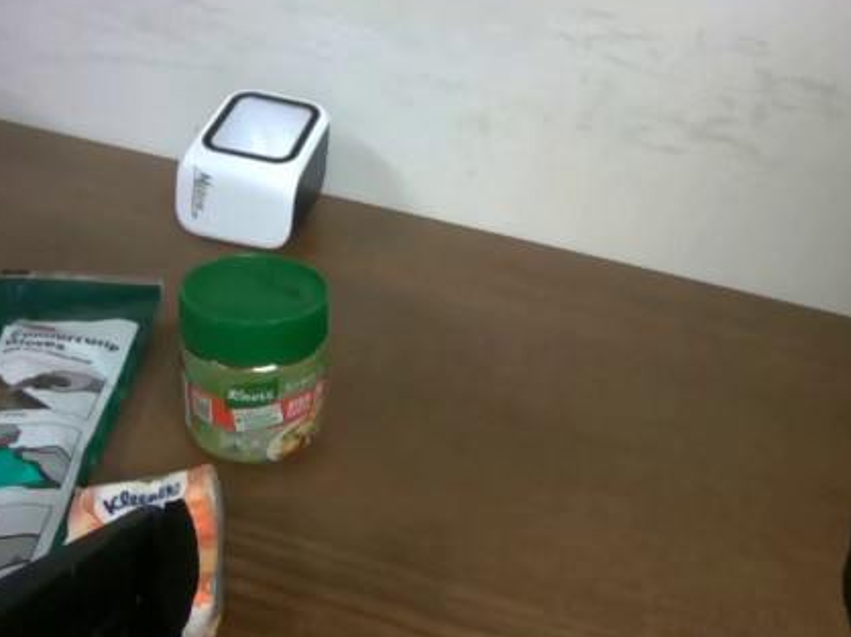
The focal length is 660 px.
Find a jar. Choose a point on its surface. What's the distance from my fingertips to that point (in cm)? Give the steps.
Where the fingertips would meet: pixel (503, 549), depth: about 9.5 cm
Jar: pixel (255, 298), depth: about 30.2 cm
Ahead = object depth - fingertip depth = 30.2 - 9.5 = 20.7 cm
Right of the fingertips: about -11.4 cm
Down from the fingertips: about -3.9 cm
Distance = sqrt(ahead^2 + right^2 + down^2) = sqrt(20.7^2 + (-11.4)^2 + (-3.9)^2) = 24.0 cm
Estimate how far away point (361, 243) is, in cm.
56.1
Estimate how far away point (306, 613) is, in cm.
26.3
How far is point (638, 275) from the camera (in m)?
0.62
